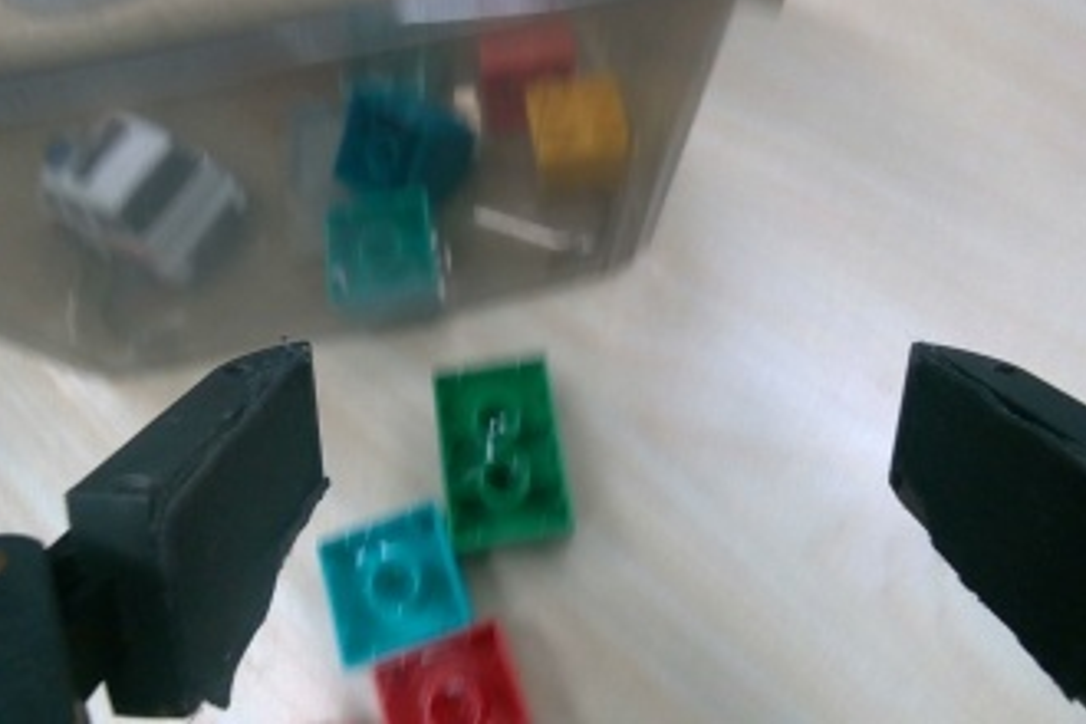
[request] If a scanner swept across the photo starting from its left edge, which would it reach first, the green brick at (501, 445) or the toy police car at (143, 192)?
[reply] the toy police car
[request] To pan the camera from the green brick at (501, 445) toward the toy police car at (143, 192), which way should it turn, right or left?
[reply] left
